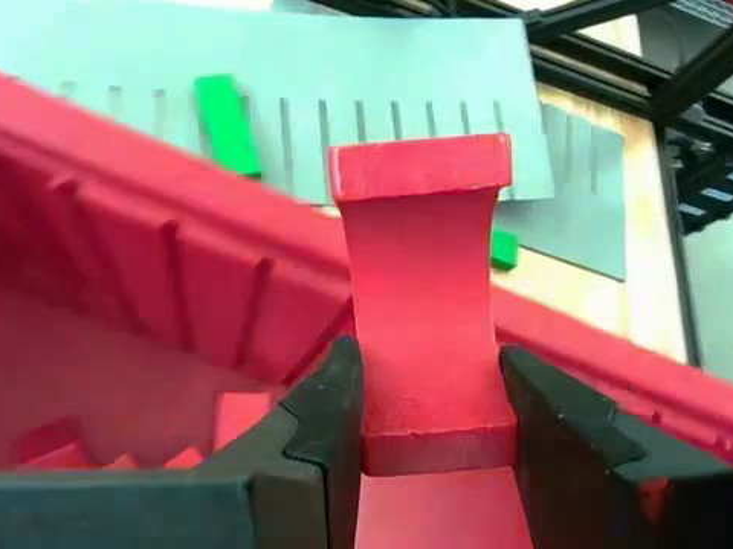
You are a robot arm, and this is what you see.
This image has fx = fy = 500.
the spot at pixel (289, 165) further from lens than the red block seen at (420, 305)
Yes.
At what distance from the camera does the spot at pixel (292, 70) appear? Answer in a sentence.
It's roughly 17.0 inches from the lens.
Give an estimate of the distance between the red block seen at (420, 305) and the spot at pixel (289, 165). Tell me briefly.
approx 13.1 inches
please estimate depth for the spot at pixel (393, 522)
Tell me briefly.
Roughly 12.8 inches from the viewpoint.
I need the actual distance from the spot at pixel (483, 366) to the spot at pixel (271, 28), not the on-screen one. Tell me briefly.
Estimated: 17.0 inches.
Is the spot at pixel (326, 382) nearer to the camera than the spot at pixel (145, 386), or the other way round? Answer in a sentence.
The spot at pixel (326, 382) is in front.
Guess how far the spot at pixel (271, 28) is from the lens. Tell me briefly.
About 17.4 inches.
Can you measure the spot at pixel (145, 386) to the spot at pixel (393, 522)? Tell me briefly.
~7.3 inches
